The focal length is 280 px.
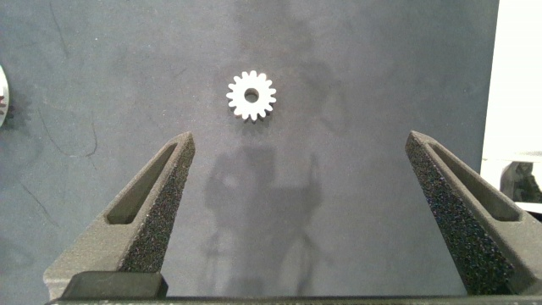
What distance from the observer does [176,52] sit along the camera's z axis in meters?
0.30

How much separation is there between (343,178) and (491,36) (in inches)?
10.26

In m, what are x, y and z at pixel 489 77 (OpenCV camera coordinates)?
(0.270, -0.095, 0.343)

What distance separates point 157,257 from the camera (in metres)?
0.09

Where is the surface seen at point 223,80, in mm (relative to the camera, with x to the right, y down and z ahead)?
(-57, -81, 304)

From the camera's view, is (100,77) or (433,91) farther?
(433,91)

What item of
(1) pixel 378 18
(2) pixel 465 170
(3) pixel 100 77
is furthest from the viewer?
(1) pixel 378 18

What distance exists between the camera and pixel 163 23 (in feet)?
0.97

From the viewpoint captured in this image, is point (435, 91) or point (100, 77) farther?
point (435, 91)

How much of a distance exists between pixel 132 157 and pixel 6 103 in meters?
0.13

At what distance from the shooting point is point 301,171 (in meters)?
0.32

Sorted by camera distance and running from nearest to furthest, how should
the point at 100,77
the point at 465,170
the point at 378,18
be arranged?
the point at 465,170, the point at 100,77, the point at 378,18

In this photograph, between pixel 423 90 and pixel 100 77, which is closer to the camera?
pixel 100 77

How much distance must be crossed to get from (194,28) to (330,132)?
191mm

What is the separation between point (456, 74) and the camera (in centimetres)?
33.8

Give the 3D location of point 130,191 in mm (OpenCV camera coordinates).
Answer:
(-46, 12, 88)

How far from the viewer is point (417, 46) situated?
0.33 meters

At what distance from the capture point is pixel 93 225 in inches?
2.98

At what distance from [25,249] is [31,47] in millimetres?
209

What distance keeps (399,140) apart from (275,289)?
0.23 meters

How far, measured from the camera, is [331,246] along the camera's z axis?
32.5 centimetres

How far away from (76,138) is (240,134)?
0.566 ft

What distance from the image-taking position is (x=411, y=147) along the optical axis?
12.2cm
